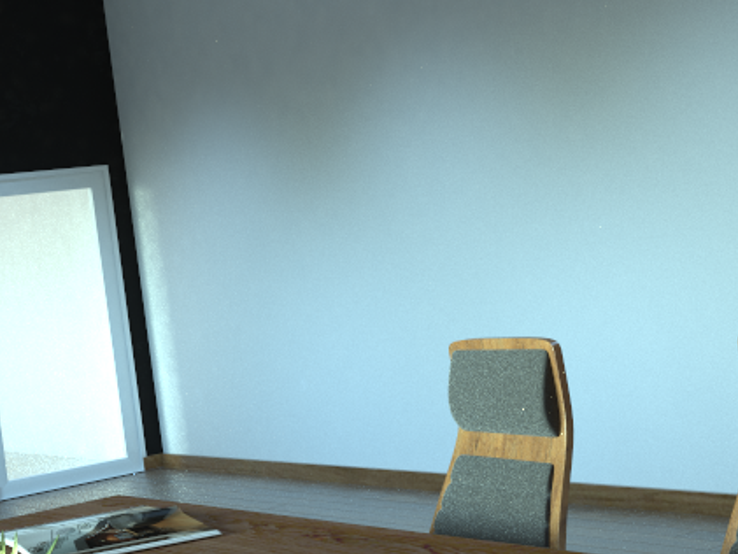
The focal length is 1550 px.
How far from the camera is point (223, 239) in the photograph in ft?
32.6

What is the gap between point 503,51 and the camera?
7715 millimetres

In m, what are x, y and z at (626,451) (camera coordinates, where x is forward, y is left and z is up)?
(7.40, -1.17, -0.80)

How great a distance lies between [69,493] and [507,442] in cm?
708

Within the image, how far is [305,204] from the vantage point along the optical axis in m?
9.18

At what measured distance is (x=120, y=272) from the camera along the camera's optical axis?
10752mm

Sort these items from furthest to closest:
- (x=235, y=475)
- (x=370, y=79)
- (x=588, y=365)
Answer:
(x=235, y=475), (x=370, y=79), (x=588, y=365)

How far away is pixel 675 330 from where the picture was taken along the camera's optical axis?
23.2ft

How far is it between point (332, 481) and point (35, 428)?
2.30 metres

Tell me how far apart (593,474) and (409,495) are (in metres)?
1.24

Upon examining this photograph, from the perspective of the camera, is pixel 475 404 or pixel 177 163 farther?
pixel 177 163

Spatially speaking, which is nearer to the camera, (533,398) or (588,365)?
(533,398)

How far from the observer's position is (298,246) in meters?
9.29

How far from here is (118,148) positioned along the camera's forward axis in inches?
426

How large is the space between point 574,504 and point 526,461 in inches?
173

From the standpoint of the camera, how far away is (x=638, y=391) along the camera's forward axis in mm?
7300

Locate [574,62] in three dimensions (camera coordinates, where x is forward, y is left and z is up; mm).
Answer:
(7362, -939, 996)

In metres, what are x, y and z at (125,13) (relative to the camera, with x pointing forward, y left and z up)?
(10.60, 1.68, 1.83)

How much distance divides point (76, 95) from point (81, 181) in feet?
1.98

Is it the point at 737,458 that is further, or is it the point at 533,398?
the point at 737,458

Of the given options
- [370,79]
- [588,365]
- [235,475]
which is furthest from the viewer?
[235,475]

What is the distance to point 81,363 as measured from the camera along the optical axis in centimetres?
1057

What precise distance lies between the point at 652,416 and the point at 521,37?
189cm
